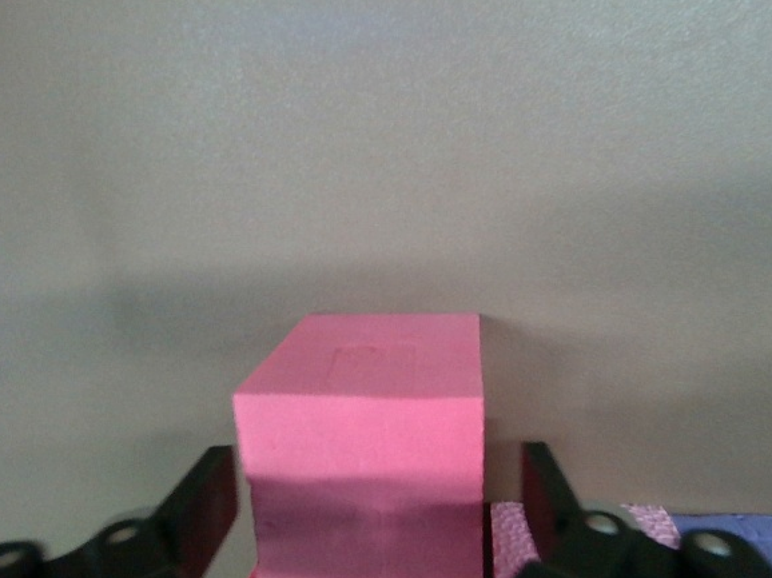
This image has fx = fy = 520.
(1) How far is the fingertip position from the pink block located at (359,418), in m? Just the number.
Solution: 0.053
